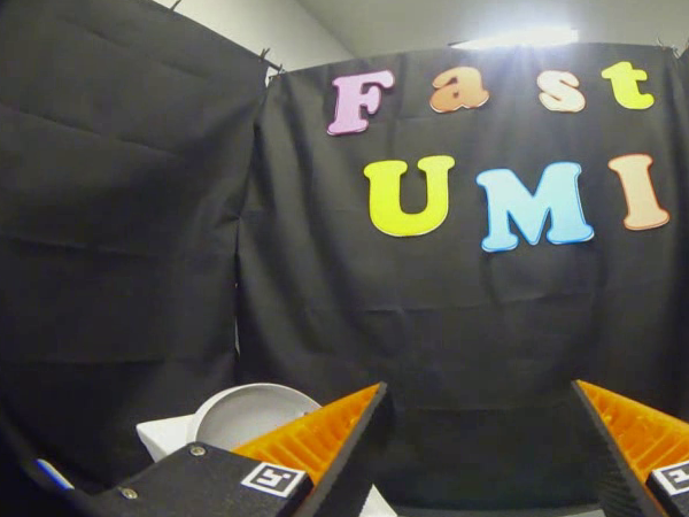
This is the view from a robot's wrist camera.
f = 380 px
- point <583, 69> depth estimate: 1.054 m
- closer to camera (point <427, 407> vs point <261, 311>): Point <427, 407>
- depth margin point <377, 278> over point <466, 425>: 0.214 m
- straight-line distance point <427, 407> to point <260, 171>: 1.126 m
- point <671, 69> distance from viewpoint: 0.875 m
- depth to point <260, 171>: 1.447 m
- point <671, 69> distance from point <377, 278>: 1.485 m
